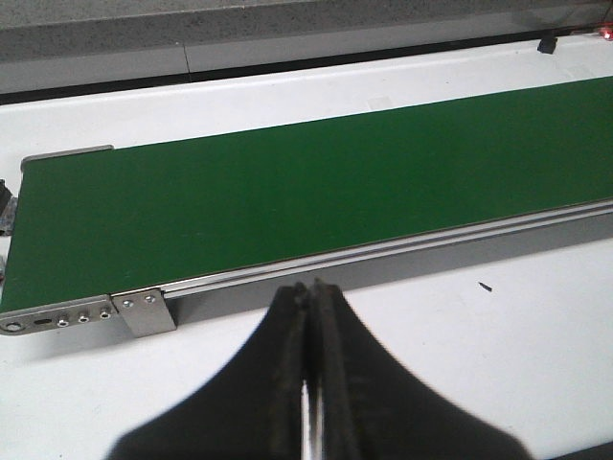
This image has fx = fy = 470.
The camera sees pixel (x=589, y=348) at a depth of 39.0 centimetres.
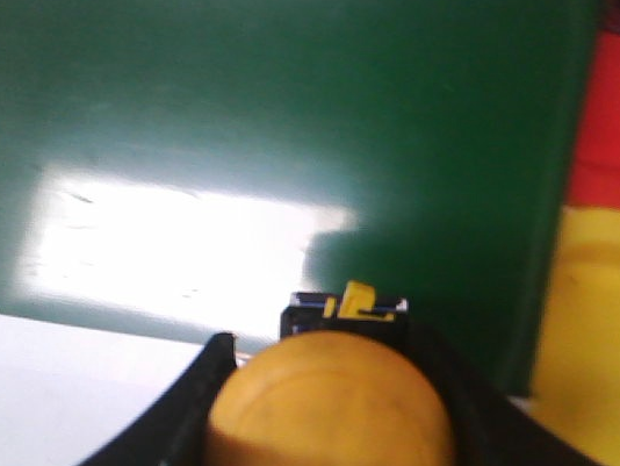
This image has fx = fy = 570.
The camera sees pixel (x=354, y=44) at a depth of 21.0 centimetres.
